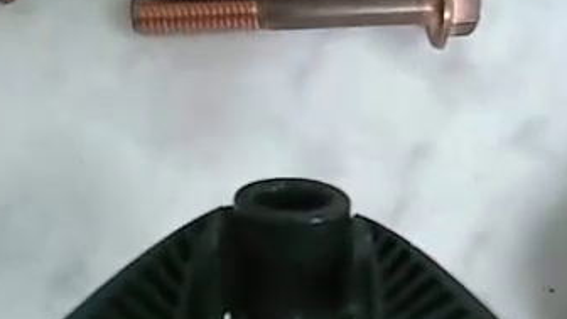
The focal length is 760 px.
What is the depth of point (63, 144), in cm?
16.4
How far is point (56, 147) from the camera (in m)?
0.16
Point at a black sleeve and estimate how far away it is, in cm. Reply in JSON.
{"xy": [289, 301], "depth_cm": 11.9}
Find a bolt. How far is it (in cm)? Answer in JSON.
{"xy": [319, 5], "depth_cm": 15.5}
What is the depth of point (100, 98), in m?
0.16
